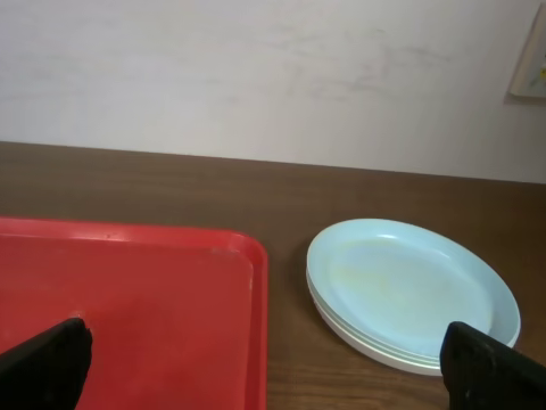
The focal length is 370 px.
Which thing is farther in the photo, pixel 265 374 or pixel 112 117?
pixel 112 117

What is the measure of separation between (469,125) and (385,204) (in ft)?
0.707

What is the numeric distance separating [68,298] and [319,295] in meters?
0.220

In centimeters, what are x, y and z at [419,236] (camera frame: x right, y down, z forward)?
(16.3, 3.5, 41.5)

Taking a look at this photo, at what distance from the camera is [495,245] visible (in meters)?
0.456

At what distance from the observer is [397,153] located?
0.622 metres

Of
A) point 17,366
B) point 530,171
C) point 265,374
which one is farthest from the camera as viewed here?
point 530,171

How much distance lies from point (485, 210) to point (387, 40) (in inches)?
11.17

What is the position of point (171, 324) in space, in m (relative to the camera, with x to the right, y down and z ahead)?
(-0.085, 0.099, 0.305)

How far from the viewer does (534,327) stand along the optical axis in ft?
1.114

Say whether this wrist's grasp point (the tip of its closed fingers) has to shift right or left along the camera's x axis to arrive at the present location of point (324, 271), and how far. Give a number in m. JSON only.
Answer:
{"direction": "right", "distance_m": 0.052}

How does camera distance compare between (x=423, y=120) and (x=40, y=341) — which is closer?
(x=40, y=341)

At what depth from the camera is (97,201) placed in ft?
1.542

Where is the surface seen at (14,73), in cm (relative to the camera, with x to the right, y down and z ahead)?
(-40.6, -20.6, 56.3)

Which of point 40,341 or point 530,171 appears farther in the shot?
point 530,171

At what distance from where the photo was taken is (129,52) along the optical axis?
0.549m

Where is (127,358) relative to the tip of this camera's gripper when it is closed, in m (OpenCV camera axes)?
(-0.107, 0.081, 0.179)

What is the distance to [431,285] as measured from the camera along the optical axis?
1.200 ft

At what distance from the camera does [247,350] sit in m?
0.288

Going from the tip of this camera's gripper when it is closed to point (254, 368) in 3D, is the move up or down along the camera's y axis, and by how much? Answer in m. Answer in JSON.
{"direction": "down", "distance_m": 0.083}

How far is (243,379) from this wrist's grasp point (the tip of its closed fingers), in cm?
19.6

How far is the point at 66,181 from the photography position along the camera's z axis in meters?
0.509

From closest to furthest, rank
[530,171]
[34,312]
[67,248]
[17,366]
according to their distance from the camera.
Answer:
1. [17,366]
2. [34,312]
3. [67,248]
4. [530,171]

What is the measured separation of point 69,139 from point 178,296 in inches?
16.87

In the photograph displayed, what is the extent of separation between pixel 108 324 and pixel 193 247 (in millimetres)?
121

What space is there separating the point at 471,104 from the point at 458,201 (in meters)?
0.159

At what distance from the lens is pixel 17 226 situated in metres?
0.395
